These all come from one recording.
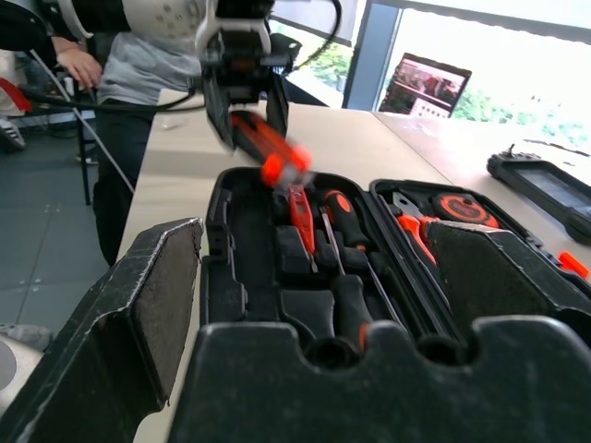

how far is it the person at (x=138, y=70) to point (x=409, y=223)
38.7 in.
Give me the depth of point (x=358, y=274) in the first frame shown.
10.7 in.
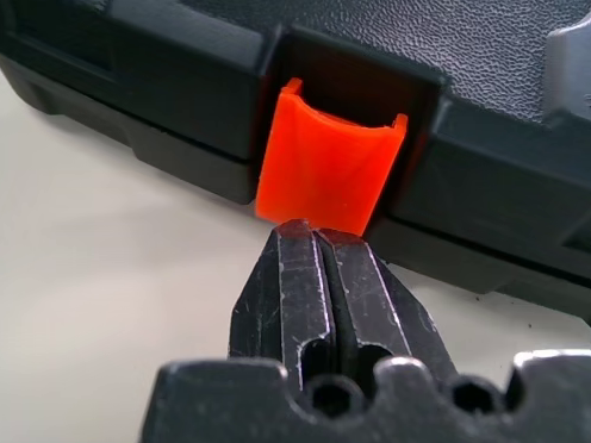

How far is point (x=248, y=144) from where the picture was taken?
4.6 in.
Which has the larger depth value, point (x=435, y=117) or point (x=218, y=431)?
Point (x=435, y=117).
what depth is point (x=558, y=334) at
5.4 in.
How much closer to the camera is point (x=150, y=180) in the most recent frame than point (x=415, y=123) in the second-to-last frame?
21.4 in.
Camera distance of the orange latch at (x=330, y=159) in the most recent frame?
4.1 in.
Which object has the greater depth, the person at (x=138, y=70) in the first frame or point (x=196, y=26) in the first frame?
The person at (x=138, y=70) in the first frame.
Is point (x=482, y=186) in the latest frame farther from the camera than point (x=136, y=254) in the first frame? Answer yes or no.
Yes.
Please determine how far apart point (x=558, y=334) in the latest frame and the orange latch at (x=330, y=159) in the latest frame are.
3.5 in.
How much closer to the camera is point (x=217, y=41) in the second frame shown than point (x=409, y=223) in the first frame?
8.8 in.
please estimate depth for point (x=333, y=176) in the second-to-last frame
14.4 in.
